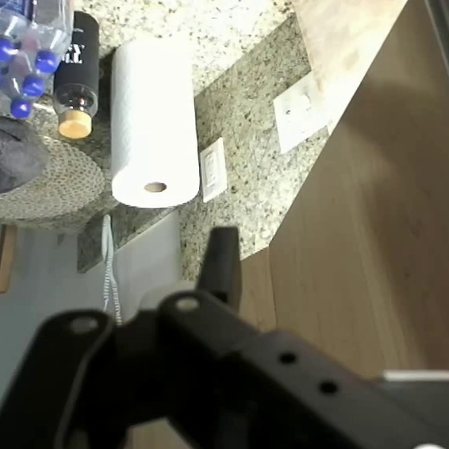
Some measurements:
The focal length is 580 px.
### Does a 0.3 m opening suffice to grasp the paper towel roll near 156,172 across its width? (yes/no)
Yes

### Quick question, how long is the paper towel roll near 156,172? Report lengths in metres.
Approx. 0.32 m

